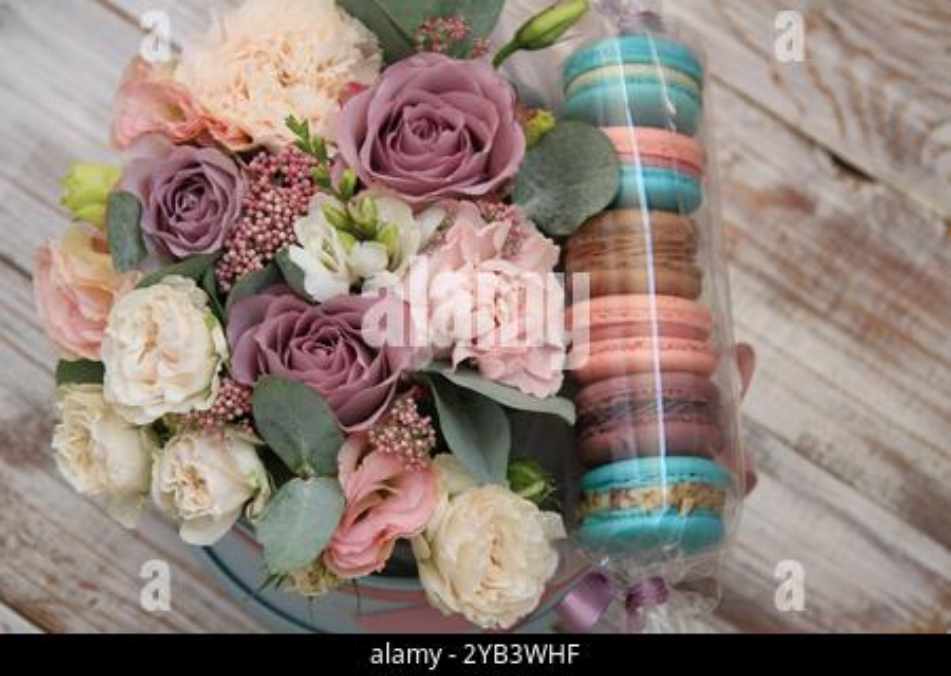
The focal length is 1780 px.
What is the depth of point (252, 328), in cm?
55.0
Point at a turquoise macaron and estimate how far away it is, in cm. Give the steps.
Pixel: (651, 514)
Opposite edges: (582, 514), (725, 499)
Apparent size = sqrt((725 - 582)^2 + (514 - 499)^2) = 144 px
True size: about 4.6 cm
Depth = focal length * true size / apparent size = 1780 * 4.6 / 144 = 56.9 cm
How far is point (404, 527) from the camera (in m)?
0.550
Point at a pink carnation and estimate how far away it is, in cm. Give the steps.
Pixel: (499, 298)
Opposite edges: (465, 203), (535, 396)
Apparent size = sqrt((535 - 465)^2 + (396 - 203)^2) = 205 px
True size: about 6.3 cm
Depth = focal length * true size / apparent size = 1780 * 6.3 / 205 = 54.7 cm
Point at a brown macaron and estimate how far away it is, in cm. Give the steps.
Pixel: (630, 254)
Opposite edges: (567, 248), (694, 258)
Apparent size = sqrt((694 - 567)^2 + (258 - 248)^2) = 127 px
True size: about 4.2 cm
Depth = focal length * true size / apparent size = 1780 * 4.2 / 127 = 58.9 cm
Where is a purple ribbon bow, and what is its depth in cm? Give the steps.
Pixel: (605, 596)
Opposite edges: (558, 611), (668, 592)
Apparent size = sqrt((668 - 558)^2 + (611 - 592)^2) = 112 px
True size: about 3.9 cm
Depth = focal length * true size / apparent size = 1780 * 3.9 / 112 = 62.0 cm
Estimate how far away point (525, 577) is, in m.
0.565
